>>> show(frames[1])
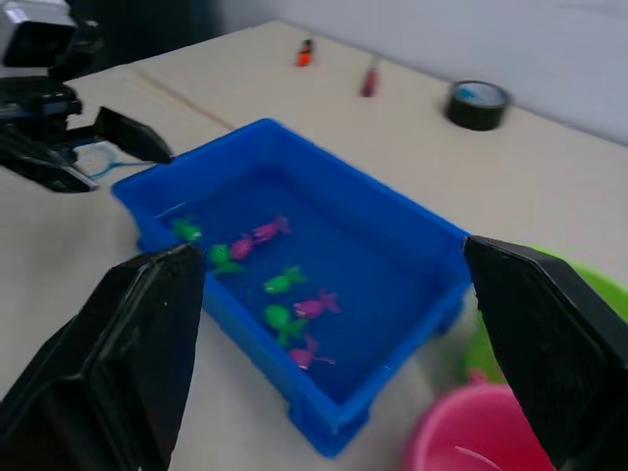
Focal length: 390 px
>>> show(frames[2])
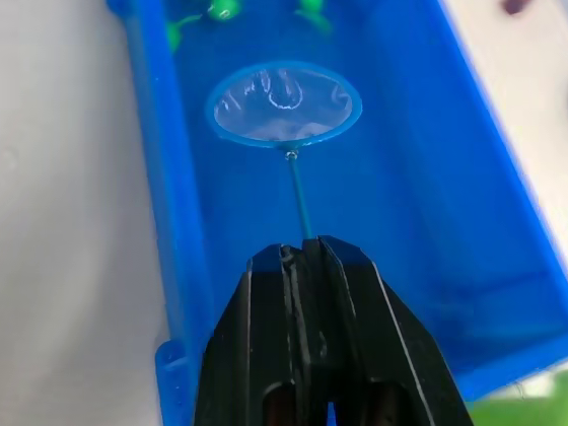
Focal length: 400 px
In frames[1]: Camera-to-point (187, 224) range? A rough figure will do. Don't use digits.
three hundred eighty-one millimetres

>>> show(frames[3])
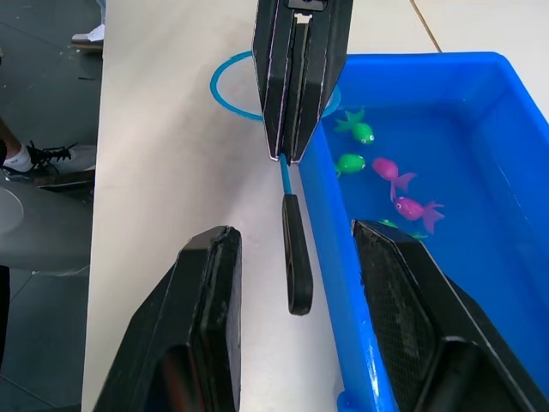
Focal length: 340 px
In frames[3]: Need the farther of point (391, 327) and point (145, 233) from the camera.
point (145, 233)

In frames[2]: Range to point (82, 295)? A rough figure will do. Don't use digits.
one hundred eighty millimetres

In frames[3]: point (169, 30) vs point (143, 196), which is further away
point (169, 30)

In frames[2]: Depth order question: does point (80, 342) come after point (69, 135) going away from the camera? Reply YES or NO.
NO

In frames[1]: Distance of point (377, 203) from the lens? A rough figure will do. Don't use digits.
three hundred sixty-three millimetres

